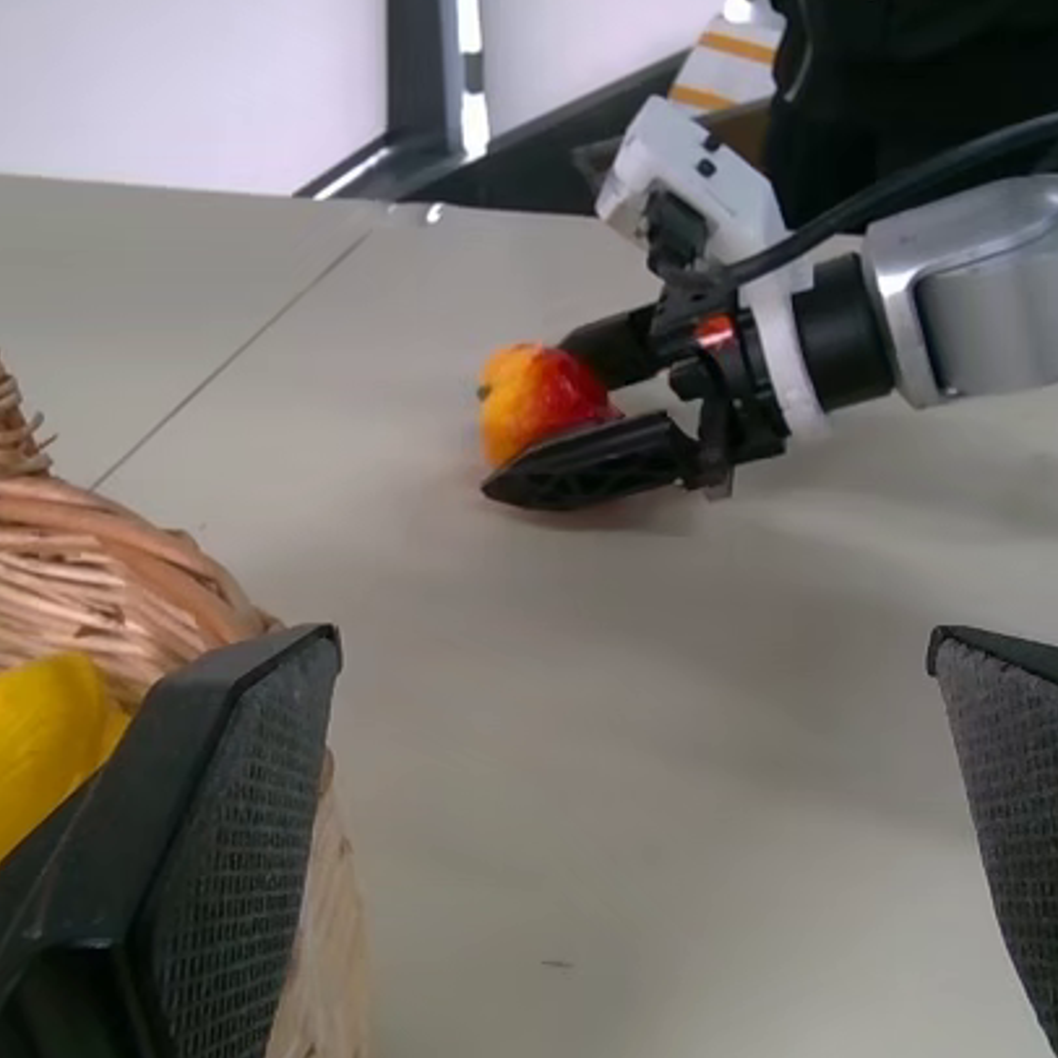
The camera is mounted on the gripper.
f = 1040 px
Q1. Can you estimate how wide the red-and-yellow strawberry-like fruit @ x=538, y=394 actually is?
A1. I'd say 41 millimetres.

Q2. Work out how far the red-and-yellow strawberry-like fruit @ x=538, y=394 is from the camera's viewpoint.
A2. About 345 millimetres.

